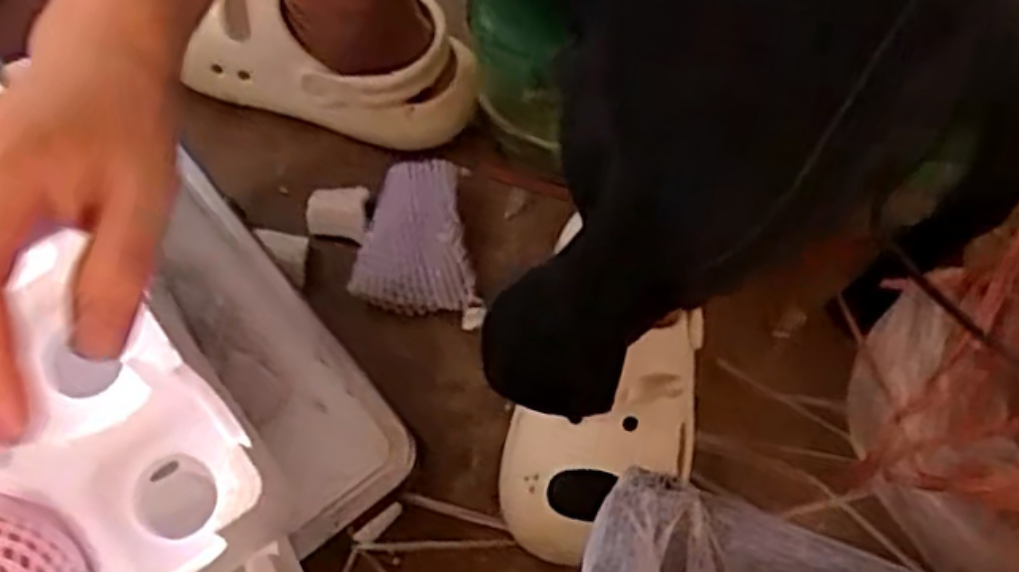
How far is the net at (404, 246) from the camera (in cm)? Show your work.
Endpoints: (412, 160), (412, 315)
Real size ≈ 11.2 cm
Apparent size = 315 - 160 = 155 px
Focal length ≈ 950 px
Distance from the camera = focal length * real size / apparent size = 950 * 11.2 / 155 = 68.6 cm
